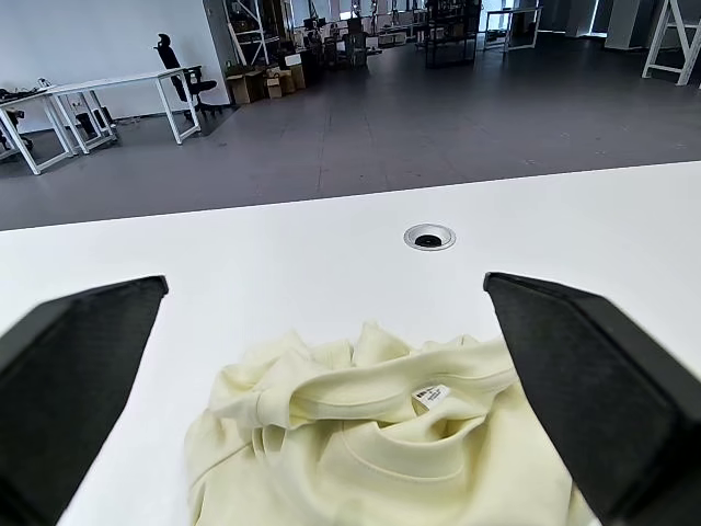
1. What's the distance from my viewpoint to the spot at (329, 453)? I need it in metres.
Approximately 0.189 m
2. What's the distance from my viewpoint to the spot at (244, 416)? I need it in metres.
Approximately 0.195 m
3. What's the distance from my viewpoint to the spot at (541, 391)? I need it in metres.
Approximately 0.075 m
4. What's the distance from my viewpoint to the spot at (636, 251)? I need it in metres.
Approximately 0.376 m
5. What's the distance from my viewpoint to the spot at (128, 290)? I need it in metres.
Approximately 0.086 m
